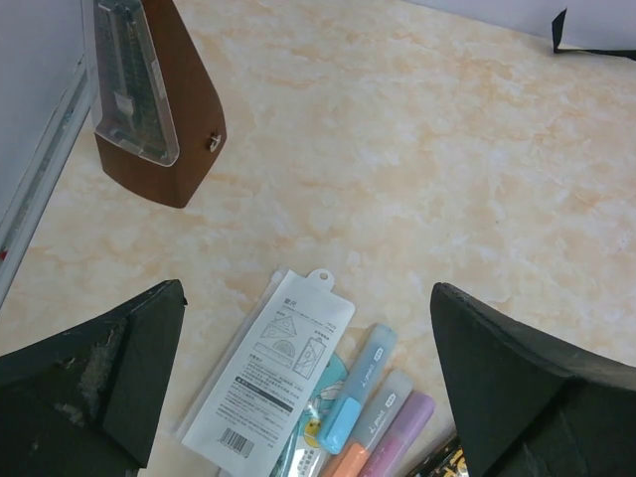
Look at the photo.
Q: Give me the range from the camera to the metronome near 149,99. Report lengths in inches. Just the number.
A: 13
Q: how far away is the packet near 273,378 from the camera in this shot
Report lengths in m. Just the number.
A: 0.36
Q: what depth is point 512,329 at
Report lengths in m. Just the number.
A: 0.10
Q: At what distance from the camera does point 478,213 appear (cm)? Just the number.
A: 48
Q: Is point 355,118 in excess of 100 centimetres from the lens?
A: Nope
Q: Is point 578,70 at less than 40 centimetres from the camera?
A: Nope
